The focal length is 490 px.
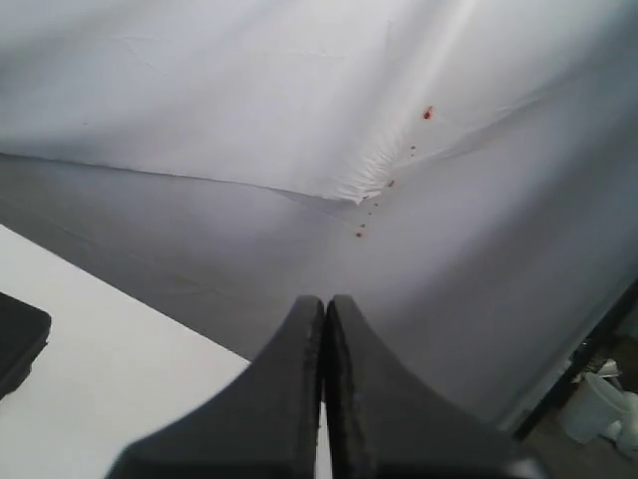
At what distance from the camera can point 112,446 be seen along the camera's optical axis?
496mm

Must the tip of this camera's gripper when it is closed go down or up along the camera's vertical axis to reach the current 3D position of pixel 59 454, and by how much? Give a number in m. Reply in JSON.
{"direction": "down", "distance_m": 0.185}

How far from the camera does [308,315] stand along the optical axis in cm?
10.4

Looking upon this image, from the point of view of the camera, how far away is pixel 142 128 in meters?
0.92

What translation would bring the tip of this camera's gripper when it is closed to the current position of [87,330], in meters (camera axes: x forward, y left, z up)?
(0.485, 0.284, -0.101)

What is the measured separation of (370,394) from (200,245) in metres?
0.96

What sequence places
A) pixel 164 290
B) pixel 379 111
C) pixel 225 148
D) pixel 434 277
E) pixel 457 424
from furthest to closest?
pixel 164 290
pixel 434 277
pixel 225 148
pixel 379 111
pixel 457 424

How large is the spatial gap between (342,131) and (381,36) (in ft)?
0.55

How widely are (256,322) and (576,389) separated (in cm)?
271.3

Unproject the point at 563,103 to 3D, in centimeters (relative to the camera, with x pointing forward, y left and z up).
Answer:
(85.4, -42.3, 20.1)

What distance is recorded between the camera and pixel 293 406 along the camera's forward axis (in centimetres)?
6.9

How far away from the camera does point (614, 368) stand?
331.2 cm

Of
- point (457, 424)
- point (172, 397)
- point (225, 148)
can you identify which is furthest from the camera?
point (225, 148)

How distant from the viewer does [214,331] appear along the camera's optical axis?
1069mm

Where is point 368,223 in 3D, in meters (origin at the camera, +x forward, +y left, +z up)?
(0.961, -0.098, -0.006)

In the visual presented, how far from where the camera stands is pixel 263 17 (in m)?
0.84

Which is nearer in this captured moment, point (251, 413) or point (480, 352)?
point (251, 413)

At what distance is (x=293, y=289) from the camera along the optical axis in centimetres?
101.8

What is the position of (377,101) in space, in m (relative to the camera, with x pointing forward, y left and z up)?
(0.855, -0.102, 0.206)

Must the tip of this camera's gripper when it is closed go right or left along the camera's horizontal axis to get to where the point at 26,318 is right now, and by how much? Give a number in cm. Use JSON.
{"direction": "left", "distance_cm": 29.4}

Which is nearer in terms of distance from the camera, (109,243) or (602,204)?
(602,204)

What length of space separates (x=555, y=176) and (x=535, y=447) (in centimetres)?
225.2

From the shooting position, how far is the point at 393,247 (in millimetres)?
972

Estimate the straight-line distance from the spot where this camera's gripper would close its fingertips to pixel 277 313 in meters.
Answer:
0.94

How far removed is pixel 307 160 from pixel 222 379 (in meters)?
0.42

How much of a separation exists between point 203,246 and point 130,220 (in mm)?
157
